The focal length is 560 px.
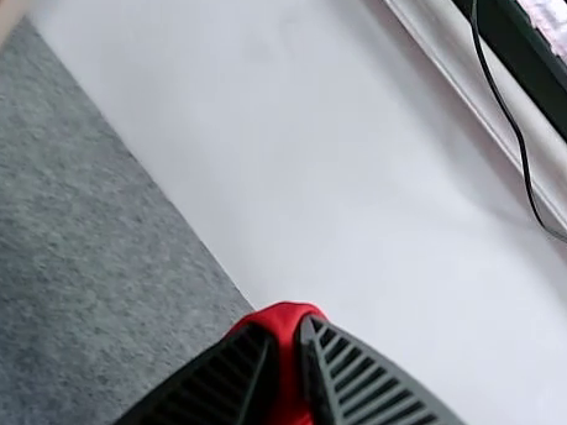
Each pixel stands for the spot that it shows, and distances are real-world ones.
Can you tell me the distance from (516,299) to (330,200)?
160 mm

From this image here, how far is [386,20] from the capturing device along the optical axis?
414 millimetres

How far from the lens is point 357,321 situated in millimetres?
461

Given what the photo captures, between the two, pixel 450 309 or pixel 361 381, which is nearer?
pixel 361 381

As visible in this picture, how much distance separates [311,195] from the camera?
1.501 feet

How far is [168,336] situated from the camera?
40.0 centimetres

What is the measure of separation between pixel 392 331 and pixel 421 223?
0.094 metres

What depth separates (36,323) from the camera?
0.340 meters

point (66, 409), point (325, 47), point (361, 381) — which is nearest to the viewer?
point (361, 381)

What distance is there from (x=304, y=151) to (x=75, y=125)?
0.619 feet

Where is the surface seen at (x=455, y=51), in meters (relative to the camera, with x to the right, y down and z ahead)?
(0.118, -0.111, 0.388)

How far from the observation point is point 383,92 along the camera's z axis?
0.423m

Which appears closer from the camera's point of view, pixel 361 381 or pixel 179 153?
pixel 361 381

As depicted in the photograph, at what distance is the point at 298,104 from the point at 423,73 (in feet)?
0.328

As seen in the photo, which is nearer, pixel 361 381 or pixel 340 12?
pixel 361 381

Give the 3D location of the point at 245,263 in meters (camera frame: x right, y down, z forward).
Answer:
(-0.033, 0.044, 0.484)

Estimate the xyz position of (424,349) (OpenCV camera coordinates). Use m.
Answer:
(0.113, 0.110, 0.443)

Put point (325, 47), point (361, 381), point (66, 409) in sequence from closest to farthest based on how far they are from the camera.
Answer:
point (361, 381) → point (66, 409) → point (325, 47)

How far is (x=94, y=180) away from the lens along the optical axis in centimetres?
45.0

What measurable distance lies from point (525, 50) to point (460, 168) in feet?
0.294

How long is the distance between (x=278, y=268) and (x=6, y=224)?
0.207 metres

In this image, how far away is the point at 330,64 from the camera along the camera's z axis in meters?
0.436

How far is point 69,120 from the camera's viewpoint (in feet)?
1.545
